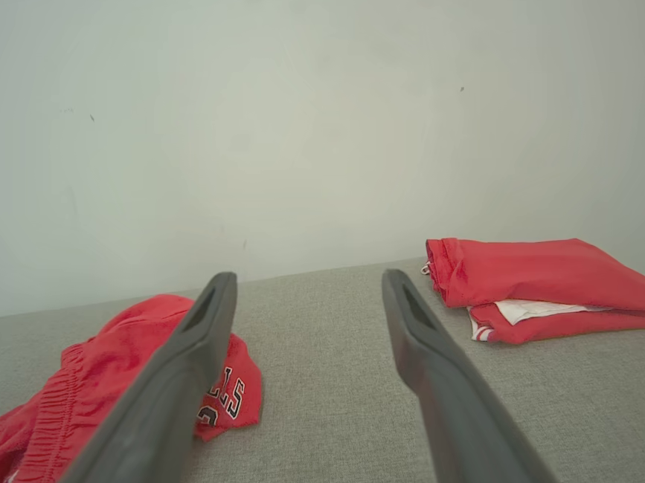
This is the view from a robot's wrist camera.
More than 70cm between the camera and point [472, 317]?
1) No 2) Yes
1
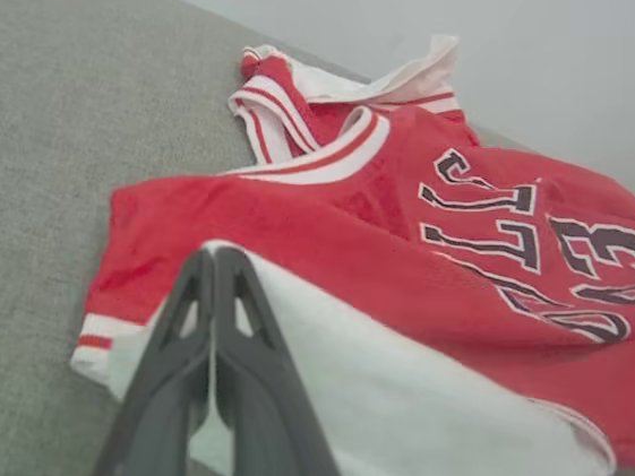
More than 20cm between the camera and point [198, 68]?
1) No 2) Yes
2
